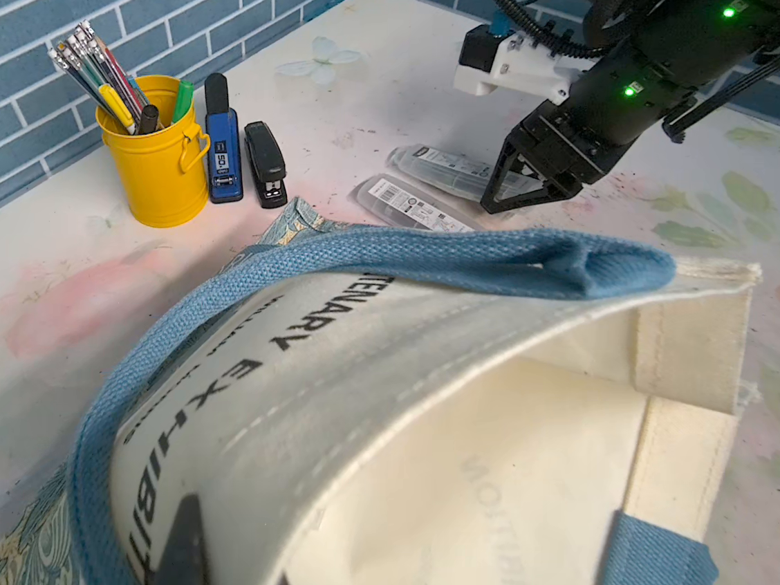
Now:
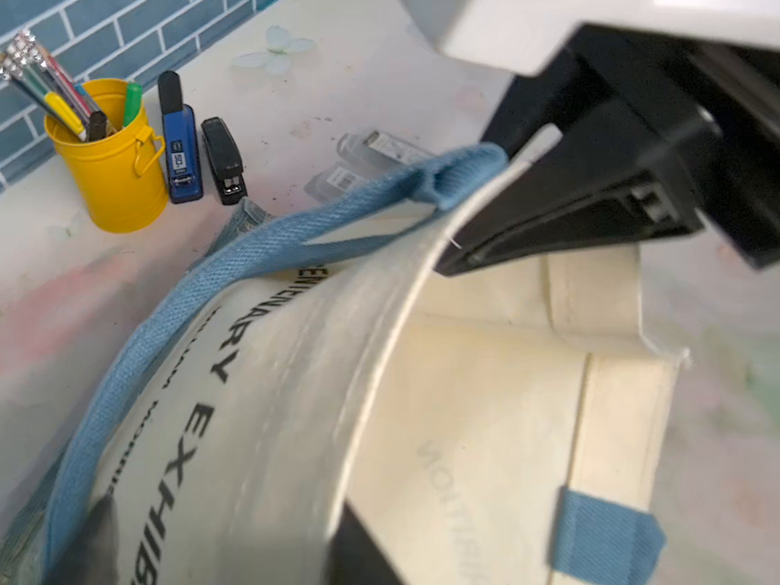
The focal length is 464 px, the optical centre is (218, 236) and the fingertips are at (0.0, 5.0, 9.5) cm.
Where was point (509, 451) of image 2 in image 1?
[562, 471]
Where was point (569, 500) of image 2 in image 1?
[623, 525]
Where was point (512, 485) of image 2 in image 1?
[564, 505]
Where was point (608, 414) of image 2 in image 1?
[668, 440]
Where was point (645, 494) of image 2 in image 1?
[701, 525]
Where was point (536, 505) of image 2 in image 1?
[588, 527]
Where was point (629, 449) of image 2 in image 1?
[689, 478]
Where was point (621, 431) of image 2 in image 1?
[682, 460]
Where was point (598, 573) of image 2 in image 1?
out of view
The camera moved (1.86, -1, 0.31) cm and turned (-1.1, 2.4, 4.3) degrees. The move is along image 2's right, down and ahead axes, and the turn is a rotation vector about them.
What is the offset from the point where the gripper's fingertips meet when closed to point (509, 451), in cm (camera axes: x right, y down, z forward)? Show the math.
Match in image 1: (562, 471)
Lens distortion: small
With the camera's turn undone = (562, 471) rotated by (1.1, -2.4, -4.3) degrees = (545, 429)
Parallax in x = 545 − 509 = 36 px
Pixels from centre = 545 − 218 = 327 px
Depth = (focal length × move right − pixels from centre × move ahead) ÷ parallax = (464 × 1.86 − 327 × 0.31) ÷ 36 = (863.04 − 101.37) ÷ 36 = 761.67 ÷ 36 = 21.2 cm
Right of the camera ≈ 13.3 cm
Down from the camera ≈ 9.2 cm
Offset = (right, down, depth) − fingertips = (13.3, 9.2, 21.2) − (0.0, 5.0, 9.5) = (13.3, 4.2, 11.7) cm
Between the fingers? no
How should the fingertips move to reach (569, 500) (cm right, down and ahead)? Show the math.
Match in image 1: (623, 525)
Lens distortion: small
With the camera's turn undone = (623, 525) rotated by (1.1, -2.4, -4.3) degrees = (605, 474)
Parallax in x = 605 − 569 = 36 px
Pixels from centre = 605 − 218 = 387 px
Depth = (focal length × move right − pixels from centre × move ahead) ÷ parallax = (464 × 1.86 − 387 × 0.31) ÷ 36 = (863.04 − 119.97) ÷ 36 = 743.07 ÷ 36 = 20.6 cm
Right of the camera ≈ 15.7 cm
Down from the camera ≈ 11.0 cm
Offset = (right, down, depth) − fingertips = (15.7, 11.0, 20.6) − (0.0, 5.0, 9.5) = (15.7, 6.0, 11.1) cm
Between the fingers? no
